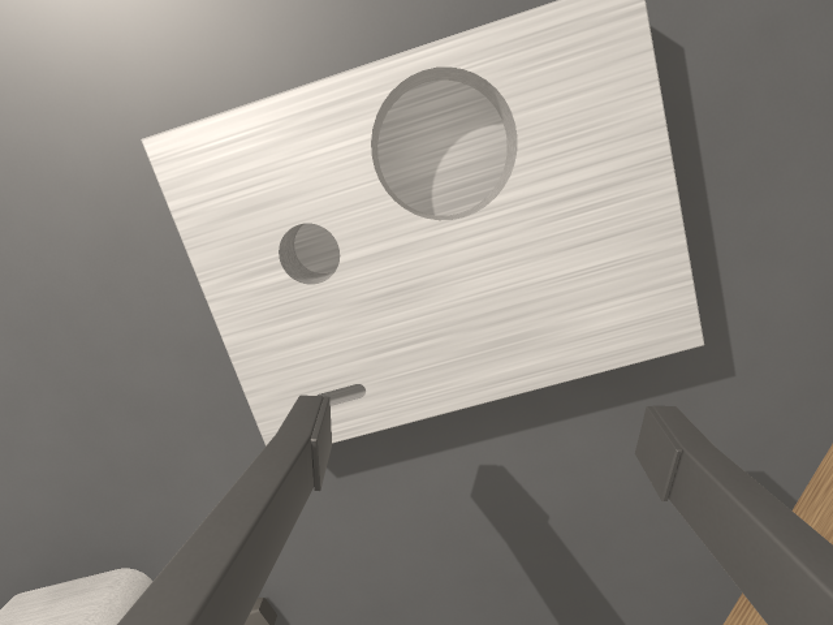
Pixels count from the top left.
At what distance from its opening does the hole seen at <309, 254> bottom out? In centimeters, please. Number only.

1.9

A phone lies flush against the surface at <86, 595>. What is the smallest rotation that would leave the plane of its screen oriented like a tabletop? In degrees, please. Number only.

90

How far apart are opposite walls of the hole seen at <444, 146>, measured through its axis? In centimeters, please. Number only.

4.3

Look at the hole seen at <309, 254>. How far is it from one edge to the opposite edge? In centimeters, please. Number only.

1.9

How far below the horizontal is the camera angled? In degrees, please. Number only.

75

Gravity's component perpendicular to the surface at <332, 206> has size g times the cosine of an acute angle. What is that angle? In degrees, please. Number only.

0

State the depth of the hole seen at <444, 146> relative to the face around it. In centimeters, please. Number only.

2.1

